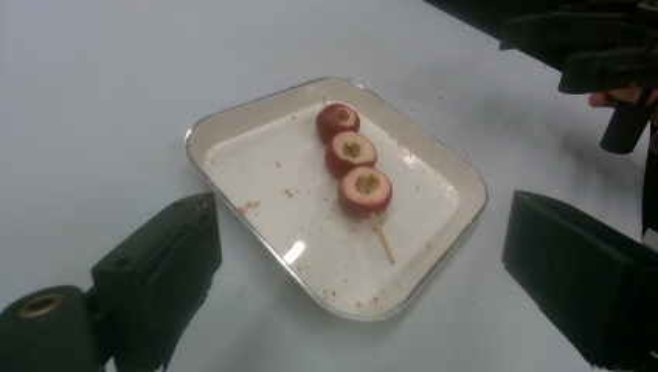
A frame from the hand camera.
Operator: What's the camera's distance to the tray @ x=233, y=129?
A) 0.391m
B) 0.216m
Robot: B)
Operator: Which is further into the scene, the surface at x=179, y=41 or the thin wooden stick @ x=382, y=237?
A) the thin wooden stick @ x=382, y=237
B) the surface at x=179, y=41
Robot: B)
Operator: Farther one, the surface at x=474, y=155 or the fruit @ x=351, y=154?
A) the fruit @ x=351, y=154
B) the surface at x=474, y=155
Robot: B)
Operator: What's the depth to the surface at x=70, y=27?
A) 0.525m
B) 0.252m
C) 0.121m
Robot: B)
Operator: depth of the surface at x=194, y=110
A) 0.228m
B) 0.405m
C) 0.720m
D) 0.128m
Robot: A)
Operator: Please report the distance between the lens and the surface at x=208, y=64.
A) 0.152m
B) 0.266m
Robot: B)
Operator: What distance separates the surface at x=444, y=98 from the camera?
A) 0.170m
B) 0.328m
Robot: B)
